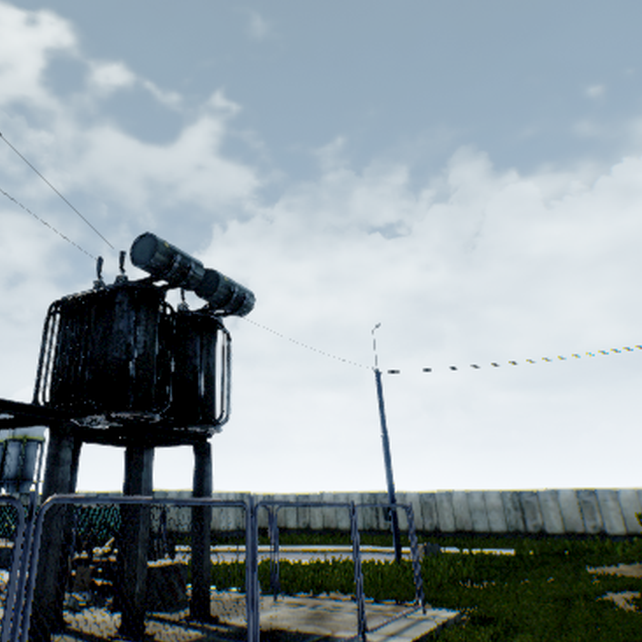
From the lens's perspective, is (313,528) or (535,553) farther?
(313,528)

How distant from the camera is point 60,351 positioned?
1233cm

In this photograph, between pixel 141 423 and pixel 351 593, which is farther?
pixel 351 593

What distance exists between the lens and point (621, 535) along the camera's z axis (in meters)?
44.0

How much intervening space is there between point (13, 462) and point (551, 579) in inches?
2348

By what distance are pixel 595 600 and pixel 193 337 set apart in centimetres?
1064

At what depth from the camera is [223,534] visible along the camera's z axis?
46.8m

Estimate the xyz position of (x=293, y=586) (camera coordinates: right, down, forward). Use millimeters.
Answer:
(-1064, 7703, 17965)

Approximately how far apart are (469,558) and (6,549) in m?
18.8

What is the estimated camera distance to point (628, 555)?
61.8 feet

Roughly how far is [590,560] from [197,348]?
1277cm

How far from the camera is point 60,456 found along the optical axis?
373 inches

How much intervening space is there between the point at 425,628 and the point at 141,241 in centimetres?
954

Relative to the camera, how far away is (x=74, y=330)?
40.4ft

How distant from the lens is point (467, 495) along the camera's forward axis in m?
48.2

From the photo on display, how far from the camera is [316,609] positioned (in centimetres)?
1421

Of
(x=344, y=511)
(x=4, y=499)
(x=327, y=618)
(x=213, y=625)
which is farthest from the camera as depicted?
(x=344, y=511)

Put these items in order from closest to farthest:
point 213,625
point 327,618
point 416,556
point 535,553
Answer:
point 213,625, point 327,618, point 416,556, point 535,553

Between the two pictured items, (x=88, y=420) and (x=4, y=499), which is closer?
(x=4, y=499)

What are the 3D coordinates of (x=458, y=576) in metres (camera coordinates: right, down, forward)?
(3.56, 7.01, 17.89)

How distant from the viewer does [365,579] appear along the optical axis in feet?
54.9

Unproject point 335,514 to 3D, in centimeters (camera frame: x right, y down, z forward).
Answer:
(54, 1625, 5184)

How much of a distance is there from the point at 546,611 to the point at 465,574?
449 cm
